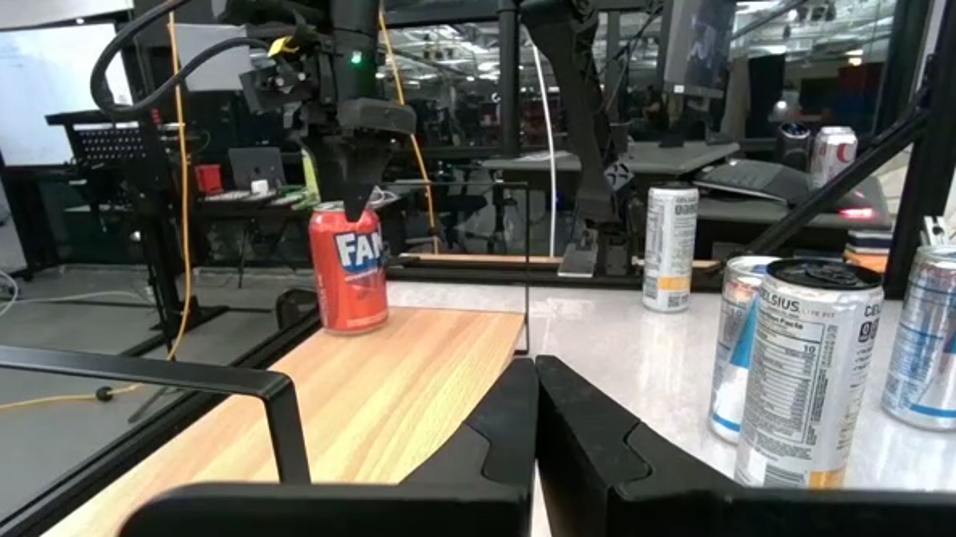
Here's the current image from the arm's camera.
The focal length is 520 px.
Q1. In a mirrored, selfie-style preview of this shot, which way from the tall can seen at (821,297) is the red can seen at (344,242): left or right?
A1. right

Q2. Quick one, camera's view: which side of the red can seen at (344,242) is farther from the gripper, right or left?
A2. left

Q3. Dragging both straight at the camera, does the red can seen at (344,242) reach it after the tall can seen at (821,297)?
A3. yes

Q4. Where should a robot be, left or right of the tall can seen at (821,297), to push it away from the side edge of the picture it's nearest?
A4. right

